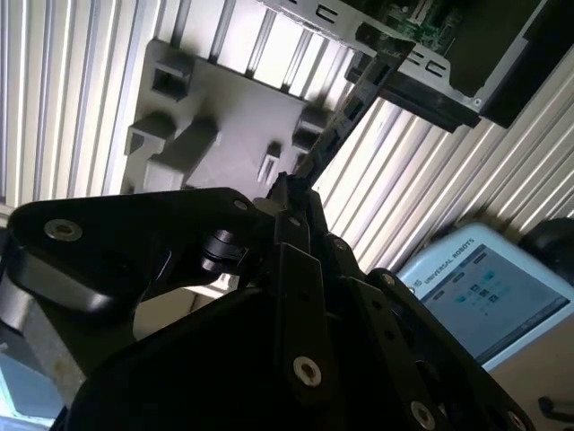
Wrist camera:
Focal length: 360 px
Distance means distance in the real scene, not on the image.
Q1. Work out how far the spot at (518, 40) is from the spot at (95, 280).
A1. 238 mm

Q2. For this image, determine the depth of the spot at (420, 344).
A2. 99 mm

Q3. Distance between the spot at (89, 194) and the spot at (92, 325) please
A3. 432 mm

